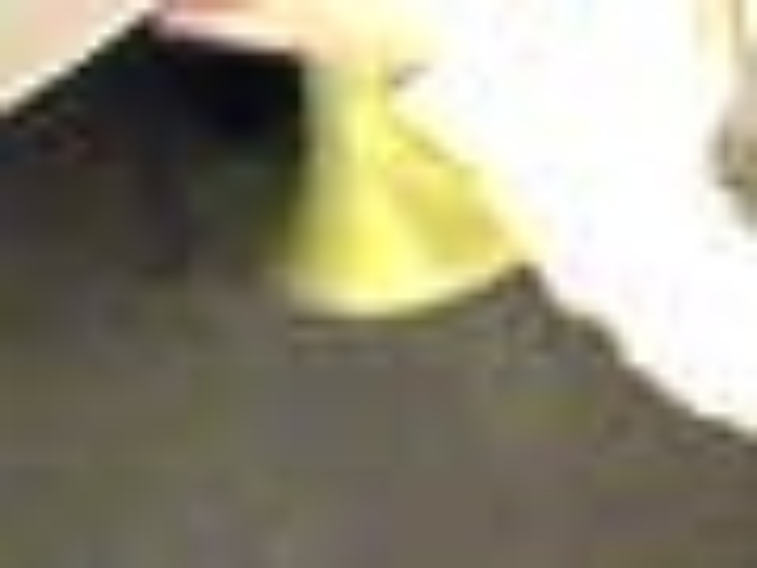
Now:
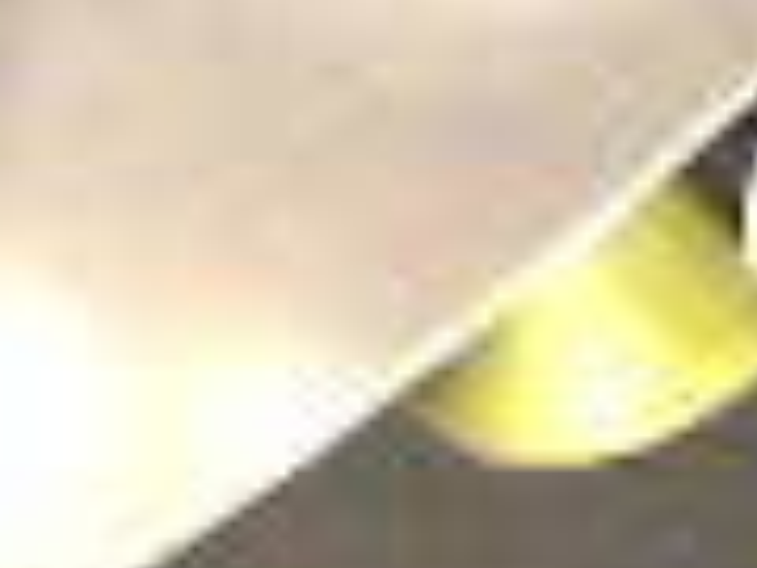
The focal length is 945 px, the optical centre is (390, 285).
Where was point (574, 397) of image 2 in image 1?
[394, 252]
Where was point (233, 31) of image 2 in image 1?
out of view
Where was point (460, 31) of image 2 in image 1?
out of view
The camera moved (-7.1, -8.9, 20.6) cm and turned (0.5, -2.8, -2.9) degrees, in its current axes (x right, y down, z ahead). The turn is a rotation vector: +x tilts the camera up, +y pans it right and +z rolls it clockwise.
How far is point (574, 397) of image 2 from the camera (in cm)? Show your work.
Match in image 1: (394, 252)
Lens distortion: small
Corrected for the turn = (394, 252) rotated by (-0.5, 2.8, 2.9) degrees = (442, 262)
Shift in y = 262 − 397 = -135 px
Pixels from centre = 262 − 285 = -23 px
Depth = (focal length × move down − pixels from centre × move ahead) / shift = (945 × (-8.9) − (-23) × 20.6) / (-135) = (-8410.5 − (-473.8)) / (-135) = -7936.7 / (-135) = 58.8 cm
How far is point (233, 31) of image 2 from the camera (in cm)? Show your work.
Match in image 1: out of view, so can't triangulate
Depth by eye ≈ 7.0 cm
